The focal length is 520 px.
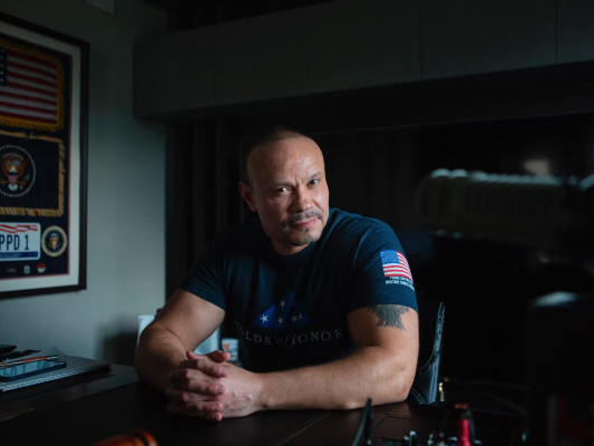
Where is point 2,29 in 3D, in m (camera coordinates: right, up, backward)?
(-1.40, 0.92, -2.48)

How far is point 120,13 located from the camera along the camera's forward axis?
10.3ft

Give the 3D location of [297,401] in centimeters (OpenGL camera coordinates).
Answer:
(0, -35, -103)

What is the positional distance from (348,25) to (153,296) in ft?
6.65

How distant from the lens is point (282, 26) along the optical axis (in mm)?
2770

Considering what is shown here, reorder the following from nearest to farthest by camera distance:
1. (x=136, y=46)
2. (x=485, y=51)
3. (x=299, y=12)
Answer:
(x=485, y=51)
(x=299, y=12)
(x=136, y=46)

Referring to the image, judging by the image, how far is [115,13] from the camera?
3108mm

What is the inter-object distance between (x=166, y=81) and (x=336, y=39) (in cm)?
111

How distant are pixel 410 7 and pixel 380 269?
160 cm

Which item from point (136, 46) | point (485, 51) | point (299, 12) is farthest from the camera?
point (136, 46)

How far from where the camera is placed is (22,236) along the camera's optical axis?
257 cm

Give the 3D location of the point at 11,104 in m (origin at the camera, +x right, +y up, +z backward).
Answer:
(-1.38, 0.58, -2.53)

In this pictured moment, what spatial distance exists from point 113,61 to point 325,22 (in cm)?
132

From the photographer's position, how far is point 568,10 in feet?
6.97

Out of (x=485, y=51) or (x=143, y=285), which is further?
(x=143, y=285)

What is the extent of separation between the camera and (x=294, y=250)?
152cm

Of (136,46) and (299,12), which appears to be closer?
(299,12)

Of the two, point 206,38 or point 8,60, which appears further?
point 206,38

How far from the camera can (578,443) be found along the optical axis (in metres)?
0.55

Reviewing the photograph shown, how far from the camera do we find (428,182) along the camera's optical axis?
2.00 feet

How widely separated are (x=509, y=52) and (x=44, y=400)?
2155 millimetres

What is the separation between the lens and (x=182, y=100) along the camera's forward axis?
3.07m

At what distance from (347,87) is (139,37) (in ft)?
4.90
